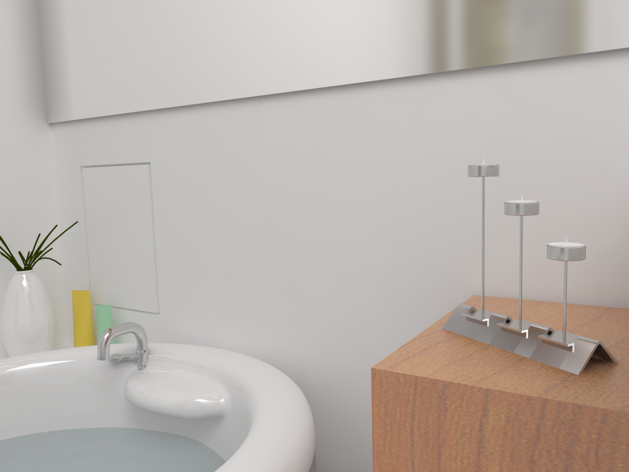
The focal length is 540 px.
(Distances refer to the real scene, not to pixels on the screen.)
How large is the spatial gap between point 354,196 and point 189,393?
0.43 metres

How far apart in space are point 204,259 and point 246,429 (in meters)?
0.40

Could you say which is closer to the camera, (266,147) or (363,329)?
(363,329)

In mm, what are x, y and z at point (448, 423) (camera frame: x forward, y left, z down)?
(488, -120, 168)

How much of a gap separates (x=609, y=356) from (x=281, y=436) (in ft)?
1.30

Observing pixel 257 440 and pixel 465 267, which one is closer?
pixel 257 440

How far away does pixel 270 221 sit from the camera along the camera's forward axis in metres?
1.02

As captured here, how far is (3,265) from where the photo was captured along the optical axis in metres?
1.25

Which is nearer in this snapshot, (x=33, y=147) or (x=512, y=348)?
(x=512, y=348)

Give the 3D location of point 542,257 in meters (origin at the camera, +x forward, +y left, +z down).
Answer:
(0.77, -0.32, 0.03)

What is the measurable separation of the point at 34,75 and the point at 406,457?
1.24 metres

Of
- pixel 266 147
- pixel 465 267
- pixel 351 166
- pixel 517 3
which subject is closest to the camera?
pixel 517 3

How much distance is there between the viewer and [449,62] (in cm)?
80

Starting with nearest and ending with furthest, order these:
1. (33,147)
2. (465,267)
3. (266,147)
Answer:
1. (465,267)
2. (266,147)
3. (33,147)

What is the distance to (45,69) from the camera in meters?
1.31

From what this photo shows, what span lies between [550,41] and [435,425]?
1.75 feet

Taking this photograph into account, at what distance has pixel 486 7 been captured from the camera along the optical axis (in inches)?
30.1

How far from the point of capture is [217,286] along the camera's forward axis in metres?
1.10

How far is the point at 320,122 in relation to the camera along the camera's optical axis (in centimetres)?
94

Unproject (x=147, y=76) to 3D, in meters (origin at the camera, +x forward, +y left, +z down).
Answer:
(1.13, 0.35, -0.33)

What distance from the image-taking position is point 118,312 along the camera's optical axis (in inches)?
50.2

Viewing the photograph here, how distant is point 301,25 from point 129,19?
0.44m

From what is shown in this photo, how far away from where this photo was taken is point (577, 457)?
0.43 metres
